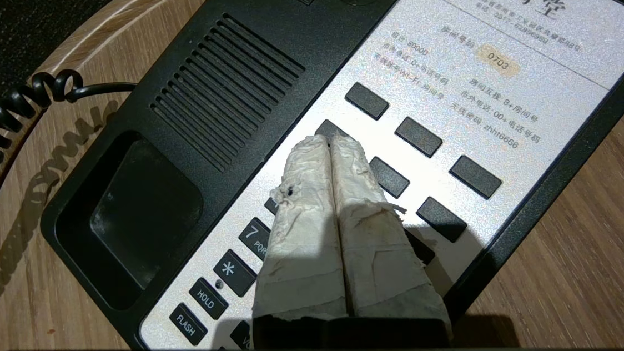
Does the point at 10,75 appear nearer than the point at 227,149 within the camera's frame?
No

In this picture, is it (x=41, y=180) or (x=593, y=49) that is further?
(x=41, y=180)

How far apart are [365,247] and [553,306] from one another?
4.61 inches

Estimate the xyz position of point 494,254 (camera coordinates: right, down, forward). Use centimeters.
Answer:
(5.7, 2.5, 11.5)

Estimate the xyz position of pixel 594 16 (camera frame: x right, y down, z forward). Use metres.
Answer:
(0.095, -0.053, 0.122)

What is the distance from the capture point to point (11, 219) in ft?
0.63

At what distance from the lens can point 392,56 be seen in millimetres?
133

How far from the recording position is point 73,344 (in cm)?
16.8

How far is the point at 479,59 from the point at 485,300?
10.0 cm

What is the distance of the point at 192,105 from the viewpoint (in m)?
0.15

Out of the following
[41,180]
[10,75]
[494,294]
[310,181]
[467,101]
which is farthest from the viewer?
[10,75]

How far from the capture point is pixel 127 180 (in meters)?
0.16

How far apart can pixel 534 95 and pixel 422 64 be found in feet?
0.12

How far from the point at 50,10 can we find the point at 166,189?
1.139 feet

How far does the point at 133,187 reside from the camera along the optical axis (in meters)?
0.16

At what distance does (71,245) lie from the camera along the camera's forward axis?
0.502 ft

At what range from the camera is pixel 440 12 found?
0.433ft

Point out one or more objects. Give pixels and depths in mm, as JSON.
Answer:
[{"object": "dark grey rectangular keys", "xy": [391, 178], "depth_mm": 124}]
